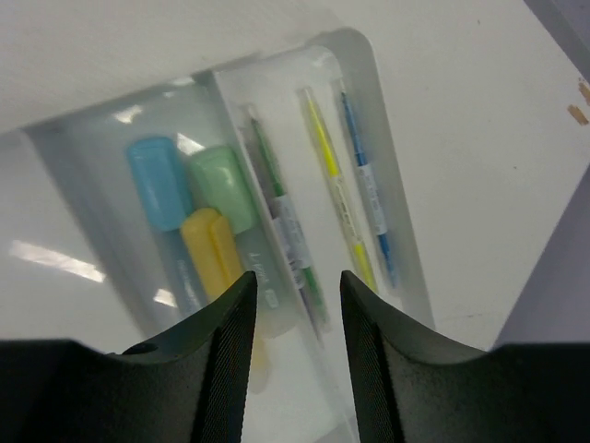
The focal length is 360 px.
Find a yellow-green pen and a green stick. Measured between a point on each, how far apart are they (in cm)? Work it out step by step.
Yellow-green pen: pixel (334, 189), depth ≈ 22.8 cm
Green stick: pixel (286, 215), depth ≈ 21.6 cm
Gap across the image ≈ 3.4 cm
Depth gap = 22.8 - 21.6 = 1.2 cm
Total distance = √(gap across the image² + depth gap²) = √(3.4² + 1.2²) = 3.6 cm
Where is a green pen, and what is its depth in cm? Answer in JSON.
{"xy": [284, 234], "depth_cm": 21.8}
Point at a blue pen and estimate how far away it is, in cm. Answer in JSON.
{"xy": [371, 198], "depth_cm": 23.2}
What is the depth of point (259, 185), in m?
0.192
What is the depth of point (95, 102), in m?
0.172
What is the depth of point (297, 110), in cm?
20.9
